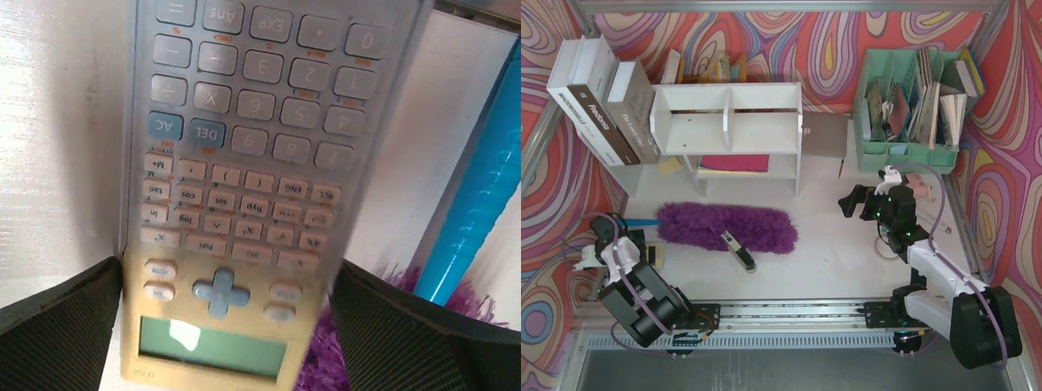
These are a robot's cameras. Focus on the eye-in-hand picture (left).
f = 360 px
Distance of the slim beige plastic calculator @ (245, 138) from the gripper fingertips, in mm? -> 62
